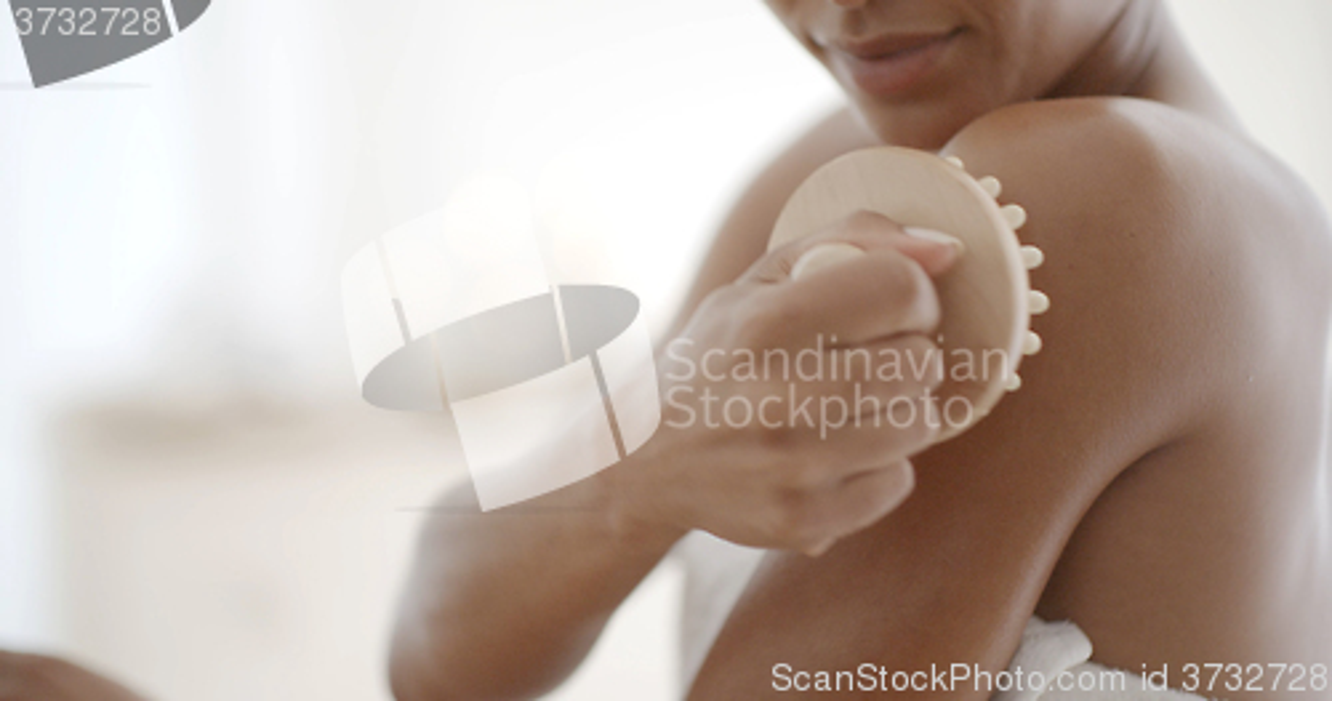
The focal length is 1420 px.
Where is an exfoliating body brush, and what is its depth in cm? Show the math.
Position in the image: (963, 289)
Edges: (848, 155), (1018, 387)
Size in pixels = √((1018 − 848)² + (387 − 155)²) = 288 px
True size ≈ 9.0 cm
Distance from the camera = focal length × true size ÷ size in pixels = 1420 × 9.0 ÷ 288 = 44.4 cm
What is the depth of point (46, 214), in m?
0.44
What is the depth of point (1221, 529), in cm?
57.9
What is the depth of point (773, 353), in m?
0.41
